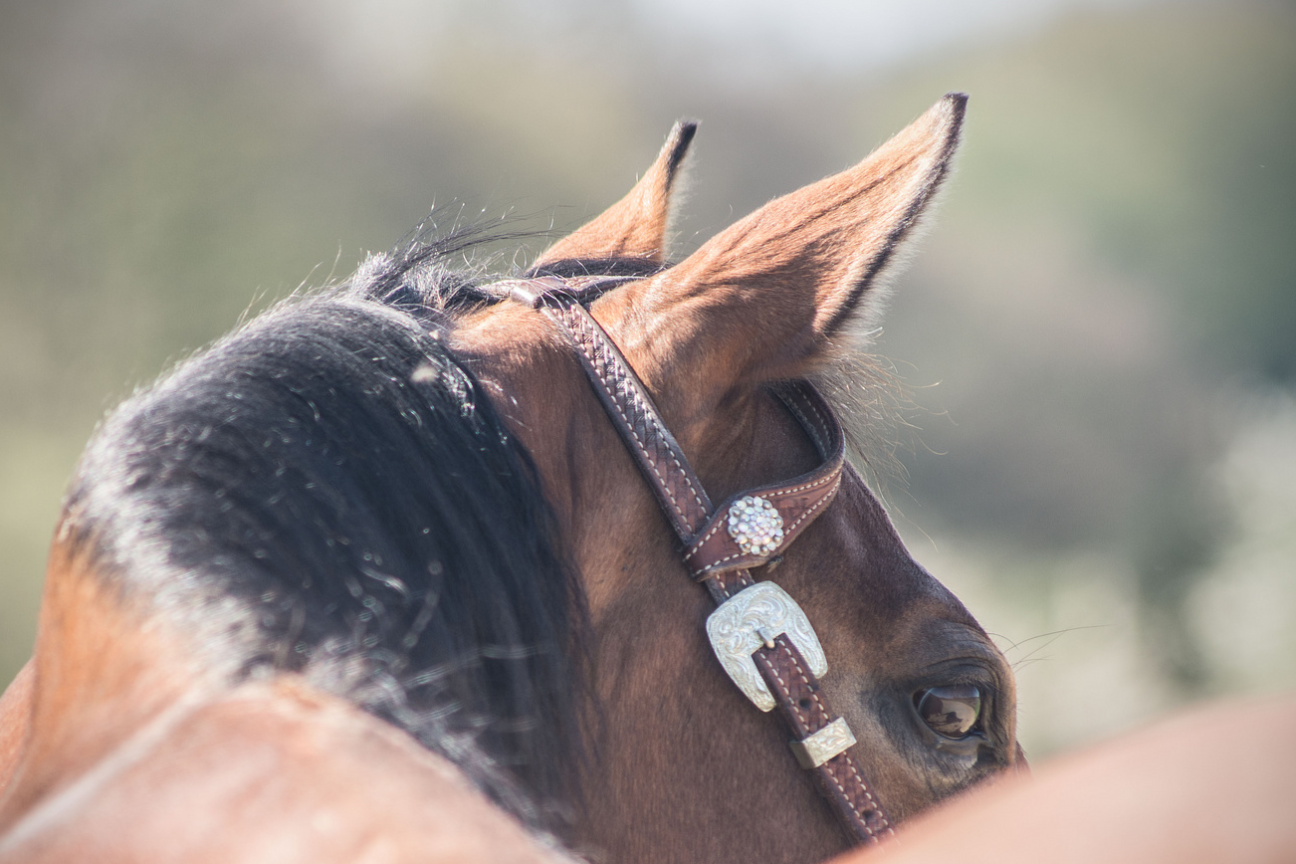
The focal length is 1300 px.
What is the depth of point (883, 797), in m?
0.632
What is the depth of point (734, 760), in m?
0.602
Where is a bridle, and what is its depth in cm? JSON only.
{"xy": [734, 546], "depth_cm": 59.1}
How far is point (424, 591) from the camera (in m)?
0.479
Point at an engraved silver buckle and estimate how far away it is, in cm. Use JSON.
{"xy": [757, 632], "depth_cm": 59.7}
